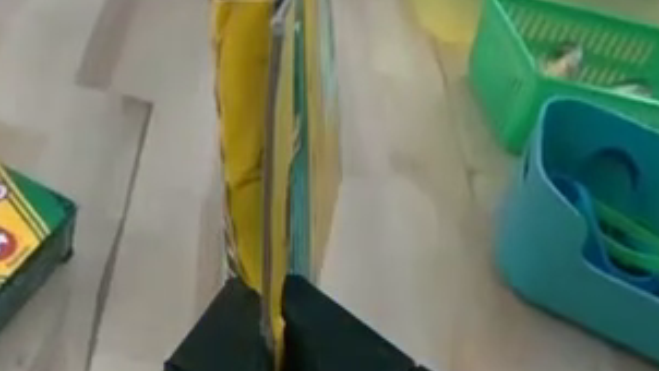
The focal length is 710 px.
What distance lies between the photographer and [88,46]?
37.4 centimetres

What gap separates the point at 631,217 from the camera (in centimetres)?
39.6

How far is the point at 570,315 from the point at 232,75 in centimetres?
27.6

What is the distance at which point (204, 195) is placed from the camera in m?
0.32

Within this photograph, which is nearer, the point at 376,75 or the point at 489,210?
the point at 489,210

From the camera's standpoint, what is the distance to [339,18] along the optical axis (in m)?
0.50

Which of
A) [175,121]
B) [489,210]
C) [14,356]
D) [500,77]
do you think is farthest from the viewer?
[500,77]

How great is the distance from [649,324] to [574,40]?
0.24m

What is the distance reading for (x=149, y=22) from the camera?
1.355ft

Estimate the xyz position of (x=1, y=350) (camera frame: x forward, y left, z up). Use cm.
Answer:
(22.3, 11.0, -5.6)

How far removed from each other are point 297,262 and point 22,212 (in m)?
0.16

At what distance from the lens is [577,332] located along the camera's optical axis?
13.45 inches

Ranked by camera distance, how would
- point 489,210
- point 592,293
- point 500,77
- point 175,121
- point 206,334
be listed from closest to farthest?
point 206,334 → point 592,293 → point 175,121 → point 489,210 → point 500,77

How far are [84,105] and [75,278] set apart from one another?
11.0cm

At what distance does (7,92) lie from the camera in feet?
1.06

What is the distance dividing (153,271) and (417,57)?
28.3cm

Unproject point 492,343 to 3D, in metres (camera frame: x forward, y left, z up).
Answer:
(0.315, -0.066, -0.067)

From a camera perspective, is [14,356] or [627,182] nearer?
[14,356]

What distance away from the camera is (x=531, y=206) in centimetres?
32.4

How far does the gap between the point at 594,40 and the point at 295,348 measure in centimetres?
47.6

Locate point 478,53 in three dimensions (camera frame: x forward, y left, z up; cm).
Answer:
(47.8, -9.3, 8.5)

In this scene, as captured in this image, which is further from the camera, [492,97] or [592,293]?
[492,97]

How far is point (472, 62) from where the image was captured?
0.49m
